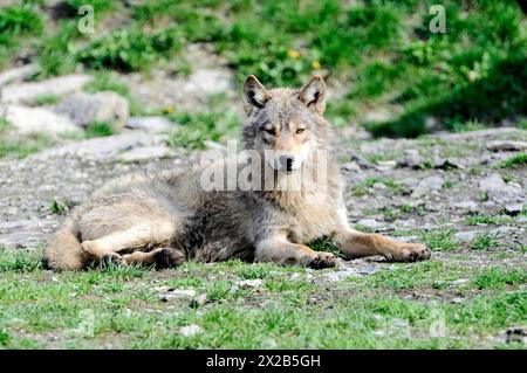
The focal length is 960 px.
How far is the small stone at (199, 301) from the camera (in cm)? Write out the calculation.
Opposite edges: (189, 305), (207, 297)
Real size: about 14.0 cm
Apparent size = sqrt((207 - 189)^2 + (305 - 297)^2) = 20 px
Depth = focal length * real size / apparent size = 960 * 14.0 / 20 = 672.0 cm
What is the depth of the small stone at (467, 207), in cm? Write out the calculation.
Opposite edges: (453, 206), (477, 206)
Real size: about 27.2 cm
Apparent size = 477 - 453 = 24 px
Depth = focal length * real size / apparent size = 960 * 27.2 / 24 = 1088.0 cm
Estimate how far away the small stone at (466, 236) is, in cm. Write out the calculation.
Opposite edges: (454, 236), (477, 235)
Real size: about 22.4 cm
Apparent size = sqrt((477 - 454)^2 + (236 - 235)^2) = 23 px
Depth = focal length * real size / apparent size = 960 * 22.4 / 23 = 935.0 cm
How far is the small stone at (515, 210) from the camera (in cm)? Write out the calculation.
Opposite edges: (504, 211), (524, 208)
Real size: about 22.0 cm
Apparent size = sqrt((524 - 504)^2 + (211 - 208)^2) = 20 px
Depth = focal length * real size / apparent size = 960 * 22.0 / 20 = 1056.0 cm
